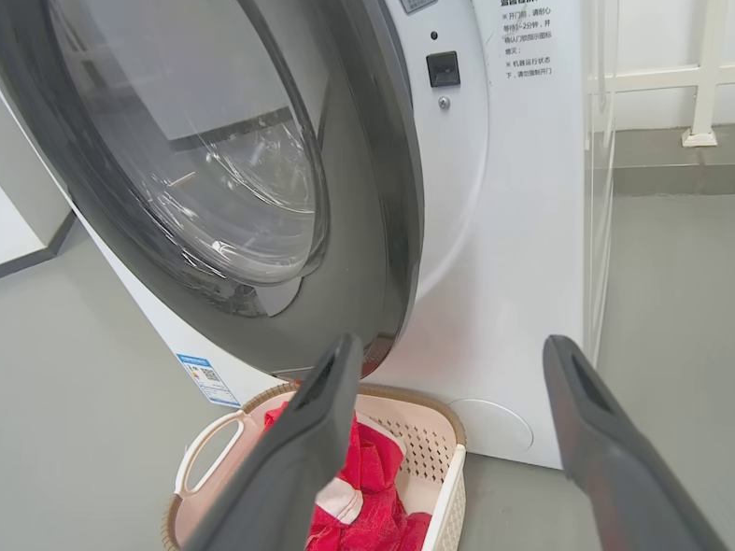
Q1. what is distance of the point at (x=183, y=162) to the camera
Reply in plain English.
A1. I'd estimate 49.6 cm.

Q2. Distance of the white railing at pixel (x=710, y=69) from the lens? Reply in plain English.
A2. The white railing at pixel (x=710, y=69) sits about 86.3 cm away.

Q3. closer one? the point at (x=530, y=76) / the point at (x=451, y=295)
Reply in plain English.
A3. The point at (x=530, y=76) is closest.

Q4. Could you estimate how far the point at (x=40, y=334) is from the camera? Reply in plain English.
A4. It's roughly 117.8 cm from the lens.

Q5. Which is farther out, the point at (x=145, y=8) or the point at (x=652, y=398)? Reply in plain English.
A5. the point at (x=652, y=398)

